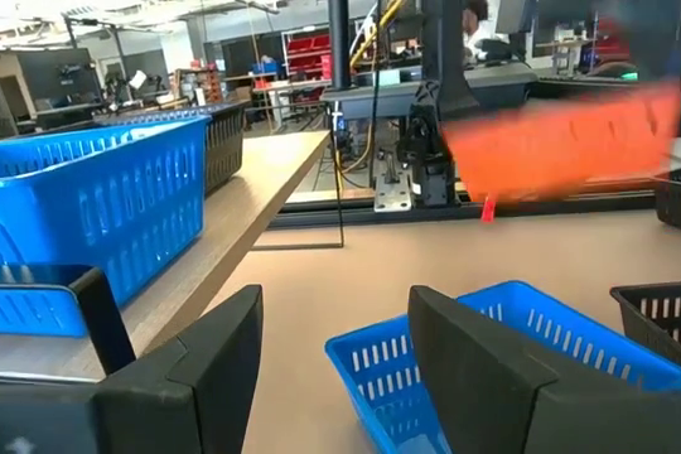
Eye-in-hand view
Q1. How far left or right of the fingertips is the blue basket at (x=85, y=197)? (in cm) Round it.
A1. left by 8

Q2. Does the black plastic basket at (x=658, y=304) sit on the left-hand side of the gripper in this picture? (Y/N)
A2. N

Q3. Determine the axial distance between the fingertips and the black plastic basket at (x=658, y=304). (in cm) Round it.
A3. 15

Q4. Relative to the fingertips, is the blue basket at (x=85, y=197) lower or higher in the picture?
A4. higher

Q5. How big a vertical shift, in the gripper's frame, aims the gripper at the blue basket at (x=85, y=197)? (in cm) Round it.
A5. up by 2

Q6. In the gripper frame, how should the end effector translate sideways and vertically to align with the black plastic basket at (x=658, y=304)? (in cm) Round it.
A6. right by 24 and down by 9

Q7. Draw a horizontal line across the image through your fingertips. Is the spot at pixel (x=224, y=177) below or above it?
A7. above

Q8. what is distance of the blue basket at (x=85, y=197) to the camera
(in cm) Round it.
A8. 12

